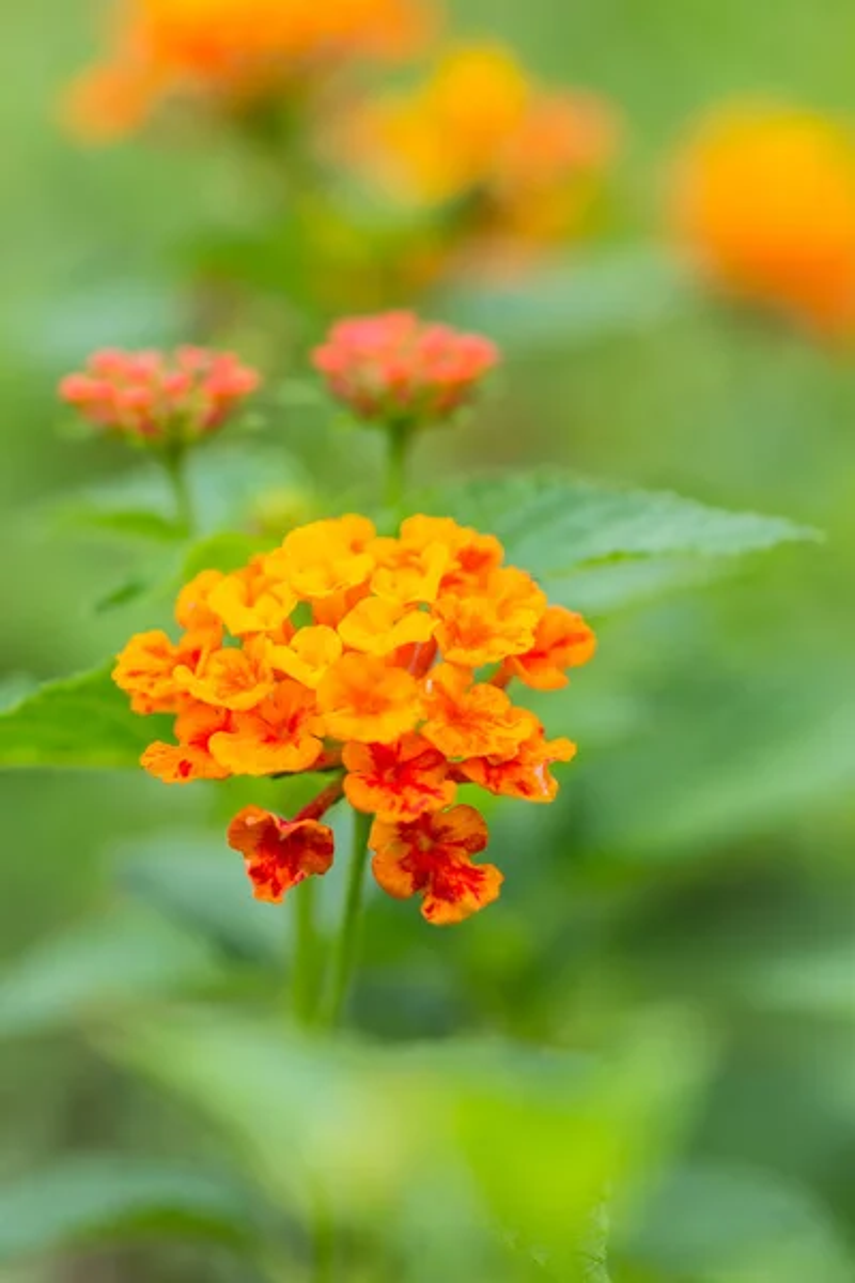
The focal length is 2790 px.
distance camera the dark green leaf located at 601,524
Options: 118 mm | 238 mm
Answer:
238 mm
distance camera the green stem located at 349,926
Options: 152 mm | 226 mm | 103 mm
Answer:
226 mm
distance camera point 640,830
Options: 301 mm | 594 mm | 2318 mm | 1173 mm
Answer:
301 mm
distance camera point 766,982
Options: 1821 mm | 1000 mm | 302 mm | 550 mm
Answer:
302 mm
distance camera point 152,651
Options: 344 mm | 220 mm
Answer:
220 mm
